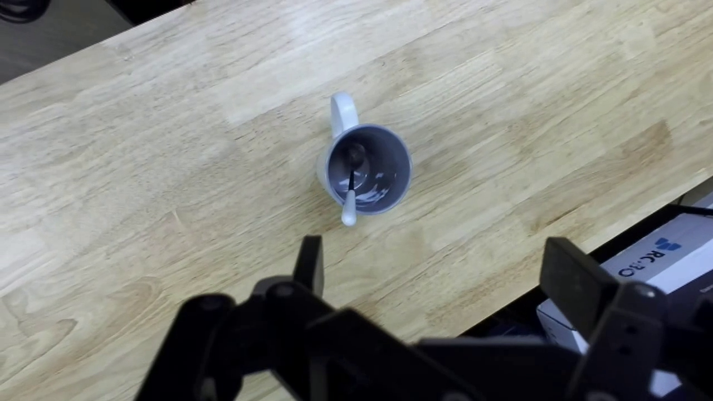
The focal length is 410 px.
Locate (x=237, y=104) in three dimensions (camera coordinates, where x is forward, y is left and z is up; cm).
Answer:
(46.7, 13.9, 11.2)

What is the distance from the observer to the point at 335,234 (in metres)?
0.507

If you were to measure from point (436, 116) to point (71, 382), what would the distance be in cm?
52.7

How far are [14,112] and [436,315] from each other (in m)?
0.535

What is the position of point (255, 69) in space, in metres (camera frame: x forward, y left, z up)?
(0.467, 0.117, 0.152)

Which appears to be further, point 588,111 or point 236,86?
point 588,111

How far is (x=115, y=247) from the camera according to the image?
1.487ft

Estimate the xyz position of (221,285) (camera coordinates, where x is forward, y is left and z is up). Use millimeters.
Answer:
(483, 161, -98)

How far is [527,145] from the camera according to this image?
1.817ft

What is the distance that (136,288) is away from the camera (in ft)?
1.517

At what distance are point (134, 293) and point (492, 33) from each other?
0.537 metres

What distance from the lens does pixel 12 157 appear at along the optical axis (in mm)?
423

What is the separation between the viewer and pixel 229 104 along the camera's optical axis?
46.5 centimetres

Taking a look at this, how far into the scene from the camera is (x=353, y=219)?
0.340m

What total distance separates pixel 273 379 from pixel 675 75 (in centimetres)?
70.4

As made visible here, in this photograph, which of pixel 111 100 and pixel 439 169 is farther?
pixel 439 169

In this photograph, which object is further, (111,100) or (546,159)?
(546,159)

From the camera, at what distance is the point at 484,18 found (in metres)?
0.521

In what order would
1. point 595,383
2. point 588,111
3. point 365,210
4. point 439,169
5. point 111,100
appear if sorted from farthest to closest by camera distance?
point 588,111 → point 439,169 → point 111,100 → point 365,210 → point 595,383

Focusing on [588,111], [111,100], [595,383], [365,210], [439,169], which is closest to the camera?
[595,383]

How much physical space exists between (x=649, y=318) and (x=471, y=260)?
467 millimetres

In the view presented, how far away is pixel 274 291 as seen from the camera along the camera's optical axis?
0.373 feet

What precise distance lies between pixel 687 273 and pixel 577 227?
0.400m
